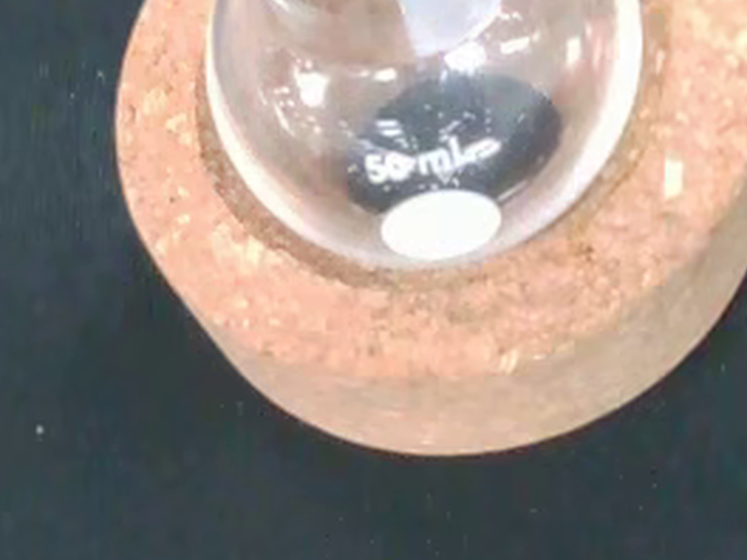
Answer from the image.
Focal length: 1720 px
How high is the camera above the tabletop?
approximately 0.211 m
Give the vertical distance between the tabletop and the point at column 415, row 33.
approximately 0.052 m
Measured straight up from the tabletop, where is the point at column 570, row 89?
approximately 0.035 m
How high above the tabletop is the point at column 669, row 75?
approximately 0.030 m
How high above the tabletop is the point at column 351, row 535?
approximately 0.000 m
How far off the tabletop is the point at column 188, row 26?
approximately 0.031 m
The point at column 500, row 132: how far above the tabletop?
approximately 0.036 m
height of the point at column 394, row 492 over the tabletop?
approximately 0.000 m
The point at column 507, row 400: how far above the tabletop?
approximately 0.018 m
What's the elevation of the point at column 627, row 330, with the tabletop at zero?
approximately 0.024 m
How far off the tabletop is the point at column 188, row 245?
approximately 0.029 m
